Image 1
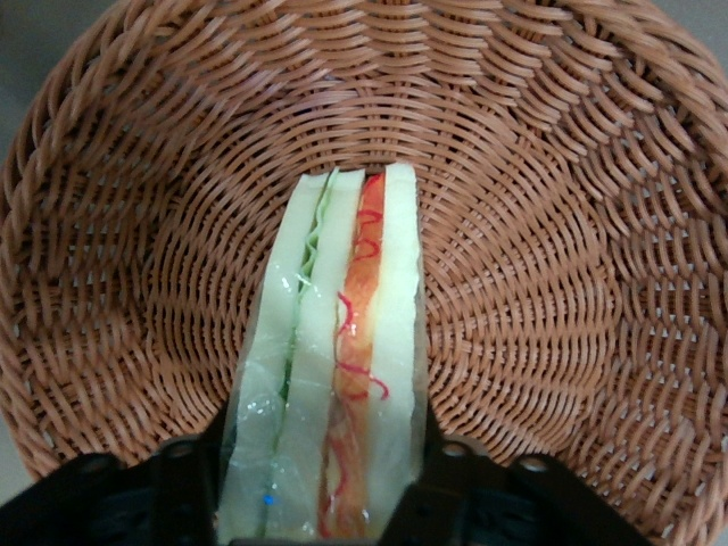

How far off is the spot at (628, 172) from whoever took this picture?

16.5 centimetres from the camera.

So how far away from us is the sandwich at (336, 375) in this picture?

It's about 12.2 centimetres away.

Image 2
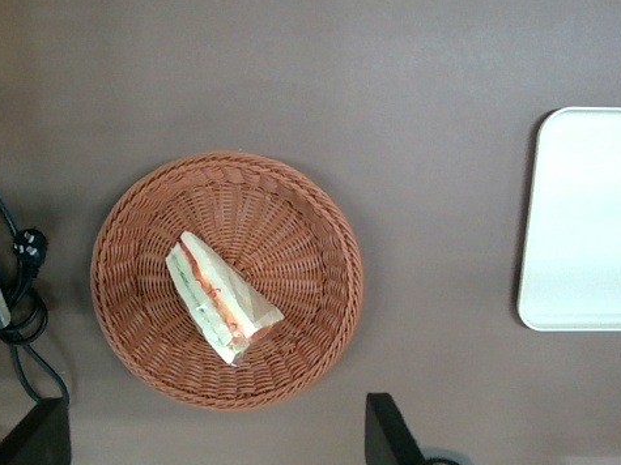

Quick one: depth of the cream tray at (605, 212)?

Roughly 60.9 centimetres.

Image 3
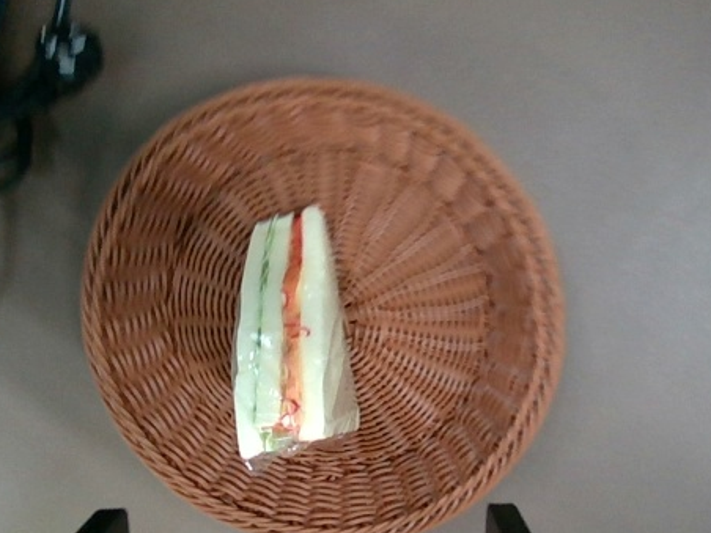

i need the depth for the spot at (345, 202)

The depth is 39.3 centimetres.

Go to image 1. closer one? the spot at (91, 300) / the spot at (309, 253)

It looks like the spot at (309, 253) is nearer.

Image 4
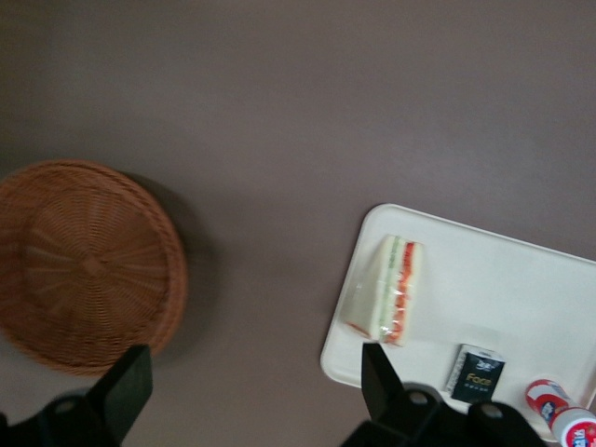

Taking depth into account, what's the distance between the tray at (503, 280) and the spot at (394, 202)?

Close to 18.3 centimetres.

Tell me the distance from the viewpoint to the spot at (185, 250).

Estimated at 51.1 centimetres.

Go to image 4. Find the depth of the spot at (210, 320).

Looks like 52.7 centimetres.

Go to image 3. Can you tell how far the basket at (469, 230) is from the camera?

Looks like 38.6 centimetres.

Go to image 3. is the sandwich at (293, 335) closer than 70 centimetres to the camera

yes

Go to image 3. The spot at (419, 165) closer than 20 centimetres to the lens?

no

